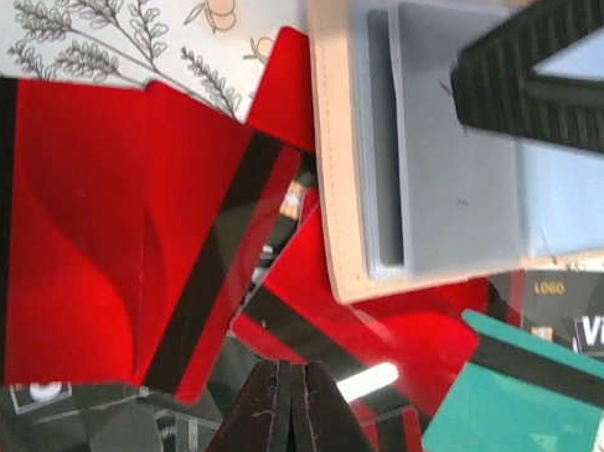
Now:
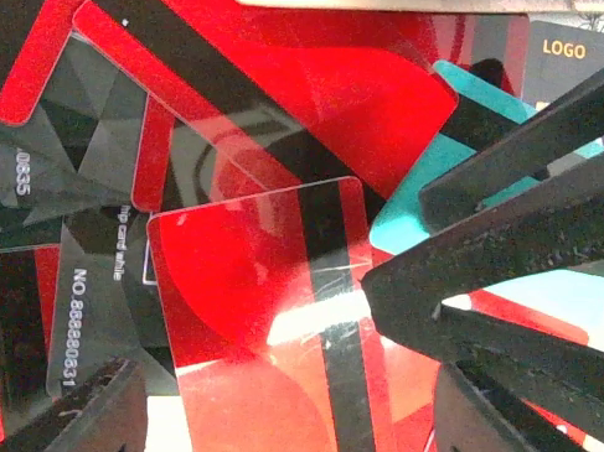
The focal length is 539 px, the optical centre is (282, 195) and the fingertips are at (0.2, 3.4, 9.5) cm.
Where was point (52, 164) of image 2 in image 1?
[212, 424]
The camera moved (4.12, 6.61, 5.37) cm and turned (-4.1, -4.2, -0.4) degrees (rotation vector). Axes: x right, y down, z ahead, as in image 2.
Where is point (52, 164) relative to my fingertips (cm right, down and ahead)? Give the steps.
In image 1: (212, 424)
Lens distortion: small
Corrected for the turn = (212, 424) rotated by (4.1, 4.2, 0.4) degrees = (252, 378)
Shift in y = 378 - 164 = 214 px
Pixels from centre = 378 - 195 = 183 px
Depth = (focal length × move down - pixels from centre × move ahead) / shift = (539 × 6.61 - 183 × 5.37) / 214 = (3562.79 - 982.71) / 214 = 2580.08 / 214 = 12.1 cm
Right of the camera = (x - centre x) × depth / focal length = (52 - 282) × 12.1 / 539 = -5.2 cm
Down from the camera = (y - centre y) × depth / focal length = (164 - 195) × 12.1 / 539 = -0.7 cm
From the fingertips = (right, down, depth) - fingertips = (-5.2, -0.7, 12.1) - (0.2, 3.4, 9.5) = (-5.4, -4.1, 2.6) cm
If I closed now, would that point be between the fingertips? no
